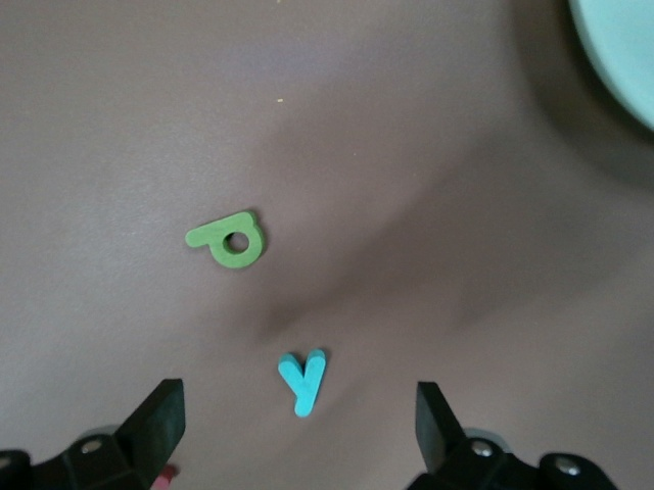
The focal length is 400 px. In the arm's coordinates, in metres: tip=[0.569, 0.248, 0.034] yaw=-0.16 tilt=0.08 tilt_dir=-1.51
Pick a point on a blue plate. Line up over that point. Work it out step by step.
Blue plate: pixel (614, 28)
Where the gripper would land: (306, 350)
Gap right in the image ≈ 0.132 m
Gap up in the image ≈ 0.147 m
Image right, in the arm's axes = (cos(yaw), sin(yaw)) = (cos(-0.16), sin(-0.16)) = (0.987, -0.159)
Image up, in the arm's axes = (-sin(yaw), cos(yaw)) = (0.159, 0.987)
Move = gap right × image right + gap up × image up = 0.132 × (0.987, -0.159) + 0.147 × (0.159, 0.987) = (0.154, 0.124) m
Goal = tip + move = (0.569, 0.248) + (0.154, 0.124) = (0.723, 0.372) m
Distance to move = √(0.154² + 0.124²) = 0.198 m
Already lined up (within 0.02 m)? 0.198 ≥ 0.02, so no
